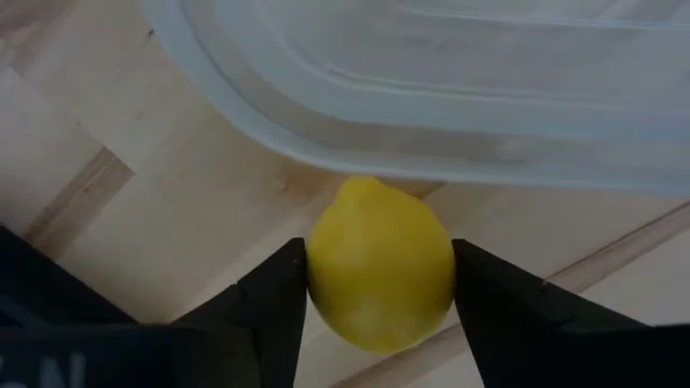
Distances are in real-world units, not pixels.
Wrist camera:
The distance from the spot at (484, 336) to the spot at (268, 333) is 0.050 m.
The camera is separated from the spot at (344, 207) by 0.092 m.
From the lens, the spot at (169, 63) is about 0.104 m away.
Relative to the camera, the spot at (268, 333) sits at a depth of 0.067 m.
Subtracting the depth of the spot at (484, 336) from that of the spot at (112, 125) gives 0.030 m.
